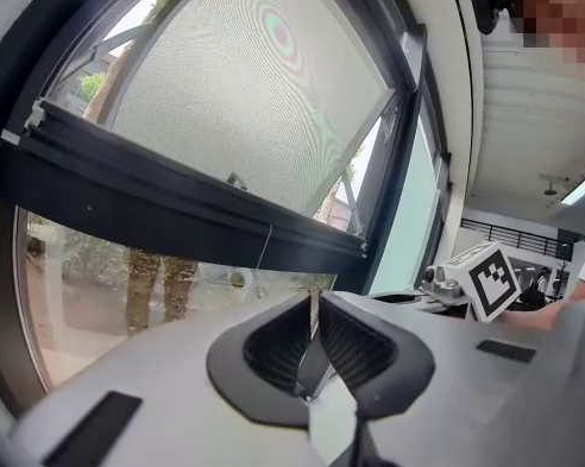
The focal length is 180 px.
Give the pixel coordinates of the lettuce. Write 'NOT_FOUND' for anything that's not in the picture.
NOT_FOUND
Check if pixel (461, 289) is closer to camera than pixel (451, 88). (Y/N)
Y.
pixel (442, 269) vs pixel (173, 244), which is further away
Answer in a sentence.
Pixel (173, 244) is further.
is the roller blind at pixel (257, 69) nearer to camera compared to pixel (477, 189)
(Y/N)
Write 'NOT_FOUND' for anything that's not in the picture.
Y.
